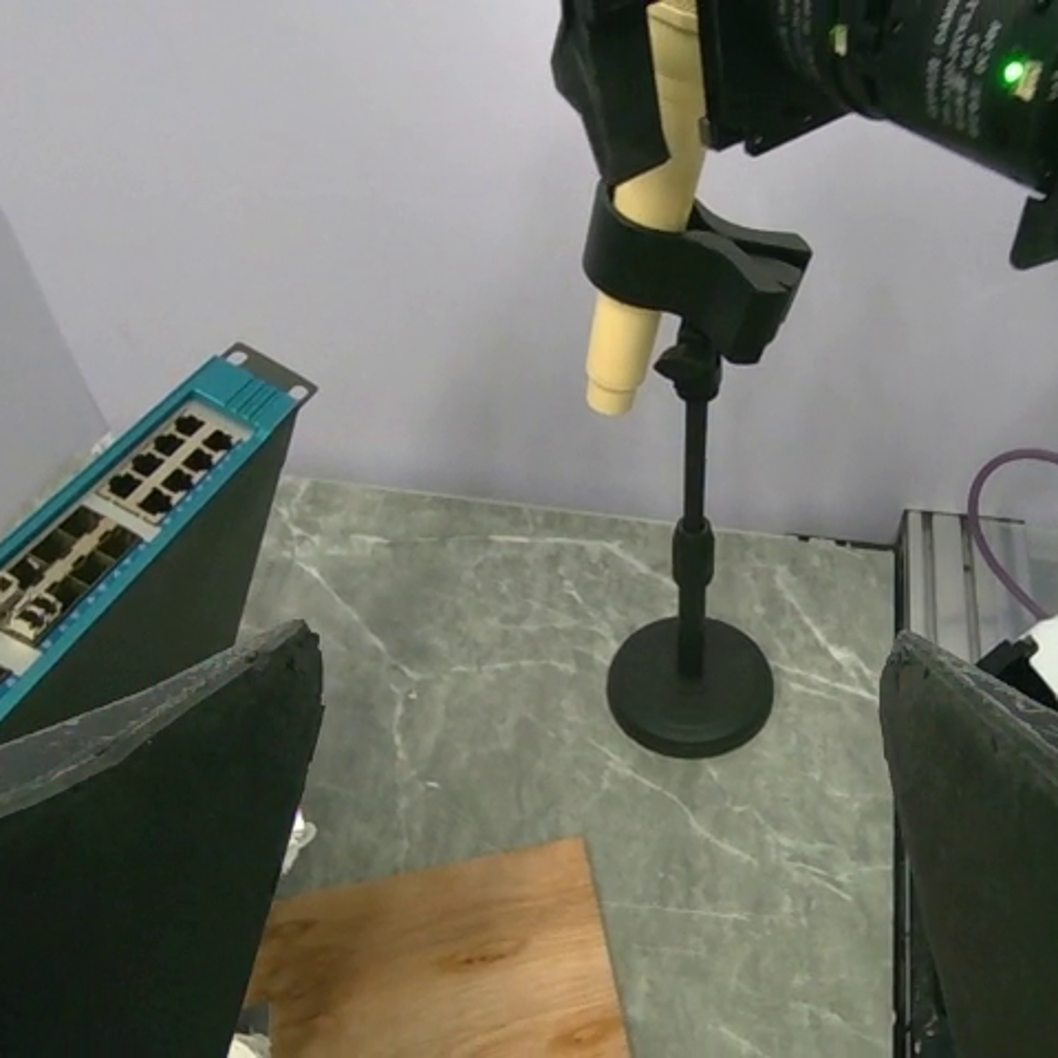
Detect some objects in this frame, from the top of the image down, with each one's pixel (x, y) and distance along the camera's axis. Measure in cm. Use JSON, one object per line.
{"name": "black stand", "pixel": [688, 684], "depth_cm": 62.2}
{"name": "wooden board", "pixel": [505, 953], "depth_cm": 49.6}

